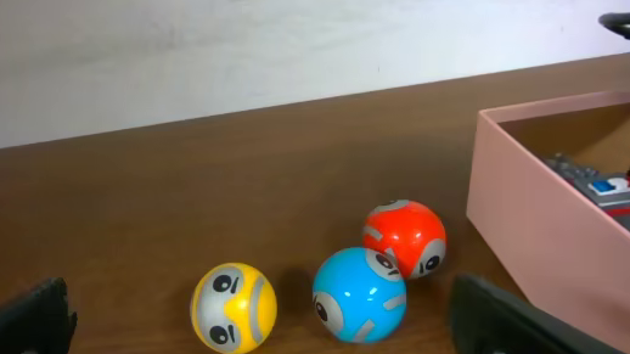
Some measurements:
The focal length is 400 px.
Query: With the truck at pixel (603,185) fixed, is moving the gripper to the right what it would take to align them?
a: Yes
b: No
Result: a
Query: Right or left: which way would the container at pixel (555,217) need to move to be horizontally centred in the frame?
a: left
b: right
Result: a
